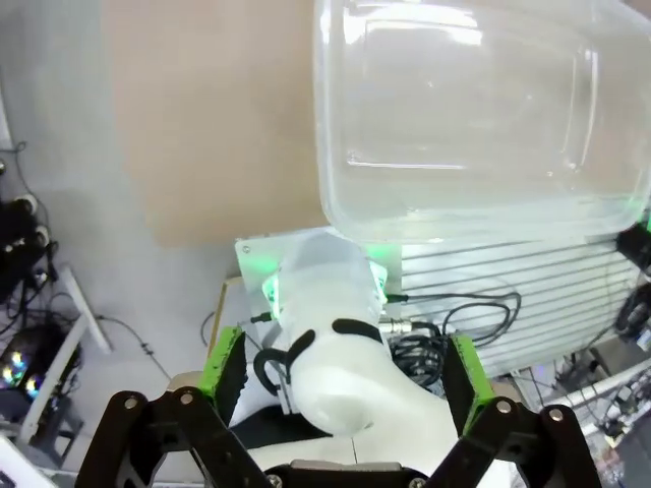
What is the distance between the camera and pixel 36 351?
132.2 centimetres

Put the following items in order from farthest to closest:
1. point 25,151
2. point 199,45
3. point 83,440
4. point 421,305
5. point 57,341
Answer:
1. point 83,440
2. point 57,341
3. point 25,151
4. point 421,305
5. point 199,45

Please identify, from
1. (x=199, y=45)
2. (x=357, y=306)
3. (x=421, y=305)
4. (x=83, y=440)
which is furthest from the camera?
(x=83, y=440)

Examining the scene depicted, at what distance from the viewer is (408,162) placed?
33.8 cm

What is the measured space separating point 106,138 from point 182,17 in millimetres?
1101

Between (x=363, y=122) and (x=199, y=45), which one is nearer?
(x=199, y=45)

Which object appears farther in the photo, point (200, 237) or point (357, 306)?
point (357, 306)

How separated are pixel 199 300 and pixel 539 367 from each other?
126.7 cm

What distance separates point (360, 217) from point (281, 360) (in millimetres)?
221

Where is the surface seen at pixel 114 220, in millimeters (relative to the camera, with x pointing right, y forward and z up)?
(-814, 1261, 113)

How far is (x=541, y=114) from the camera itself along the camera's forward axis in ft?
1.055

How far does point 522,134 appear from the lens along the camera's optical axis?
0.332 metres

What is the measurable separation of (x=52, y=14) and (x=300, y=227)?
134.3 cm

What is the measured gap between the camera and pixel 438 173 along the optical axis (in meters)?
0.347

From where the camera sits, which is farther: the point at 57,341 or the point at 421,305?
the point at 57,341

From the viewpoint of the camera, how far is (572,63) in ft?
0.964

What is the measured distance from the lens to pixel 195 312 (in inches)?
59.00

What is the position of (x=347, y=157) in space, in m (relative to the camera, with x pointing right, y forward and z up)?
(0.020, 0.330, 0.084)

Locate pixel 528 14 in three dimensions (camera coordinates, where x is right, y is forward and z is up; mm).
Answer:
(198, 269, 230)

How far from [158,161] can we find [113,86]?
8.5 cm

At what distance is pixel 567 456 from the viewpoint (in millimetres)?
73

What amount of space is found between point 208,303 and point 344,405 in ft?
4.164

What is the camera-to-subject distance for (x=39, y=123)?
40.81 inches
